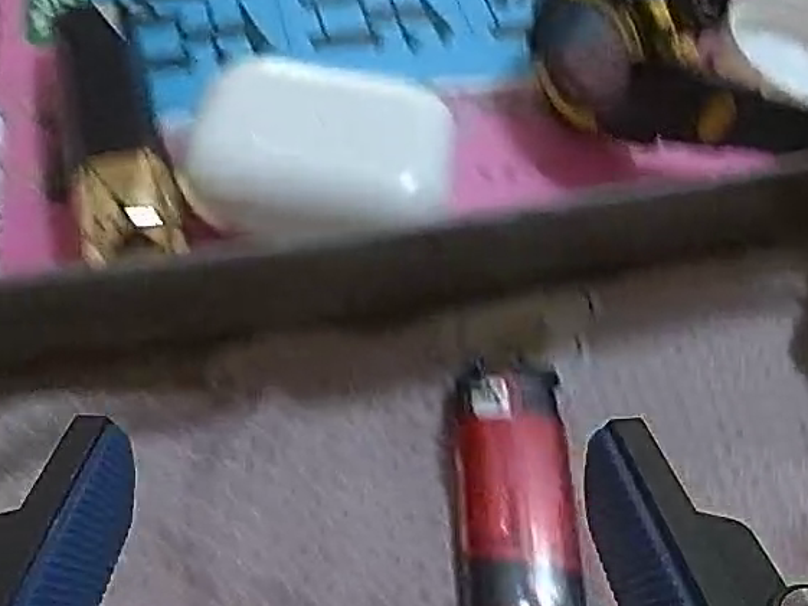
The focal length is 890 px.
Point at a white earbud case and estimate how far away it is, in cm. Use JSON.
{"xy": [319, 147], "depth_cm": 18.3}
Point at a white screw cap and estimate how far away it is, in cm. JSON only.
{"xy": [804, 61], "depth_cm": 23.9}
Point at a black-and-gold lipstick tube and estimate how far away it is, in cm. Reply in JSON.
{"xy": [111, 151], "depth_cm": 17.7}
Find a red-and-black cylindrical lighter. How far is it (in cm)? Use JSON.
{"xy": [520, 563], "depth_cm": 15.5}
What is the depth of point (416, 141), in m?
0.19
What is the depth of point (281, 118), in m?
0.19
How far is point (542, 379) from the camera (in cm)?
18.6
